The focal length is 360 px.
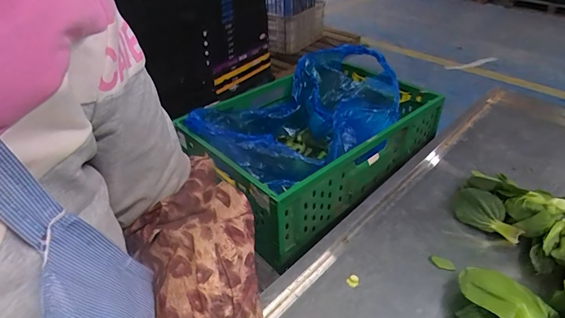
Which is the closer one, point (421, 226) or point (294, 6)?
point (421, 226)

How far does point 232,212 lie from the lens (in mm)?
356

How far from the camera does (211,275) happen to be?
272 mm

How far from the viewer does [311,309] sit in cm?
45.0

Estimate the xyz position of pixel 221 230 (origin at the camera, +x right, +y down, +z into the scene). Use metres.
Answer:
(-0.051, 0.060, 0.300)

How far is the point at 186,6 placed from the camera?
1.309 metres

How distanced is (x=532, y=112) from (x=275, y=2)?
205.1 cm

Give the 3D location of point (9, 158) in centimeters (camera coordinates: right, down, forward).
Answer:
(-11.4, 0.0, 14.9)

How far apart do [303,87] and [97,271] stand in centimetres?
90.3

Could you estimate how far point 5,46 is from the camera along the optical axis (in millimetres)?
149

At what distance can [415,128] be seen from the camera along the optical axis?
35.87 inches

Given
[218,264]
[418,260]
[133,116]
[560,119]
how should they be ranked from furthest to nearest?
1. [560,119]
2. [418,260]
3. [218,264]
4. [133,116]

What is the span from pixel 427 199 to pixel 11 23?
1.922 feet

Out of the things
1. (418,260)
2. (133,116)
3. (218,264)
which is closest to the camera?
(133,116)

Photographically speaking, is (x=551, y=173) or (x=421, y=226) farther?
(x=551, y=173)

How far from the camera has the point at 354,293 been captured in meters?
0.462

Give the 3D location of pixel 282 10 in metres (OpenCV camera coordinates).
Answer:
(-0.002, -1.035, 2.485)

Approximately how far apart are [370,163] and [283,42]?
1980mm

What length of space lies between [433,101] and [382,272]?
57.7cm

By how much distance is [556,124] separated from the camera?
0.774 m

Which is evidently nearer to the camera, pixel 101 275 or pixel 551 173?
pixel 101 275

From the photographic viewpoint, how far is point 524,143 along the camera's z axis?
73.4 centimetres

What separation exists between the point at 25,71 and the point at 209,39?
1.226 metres
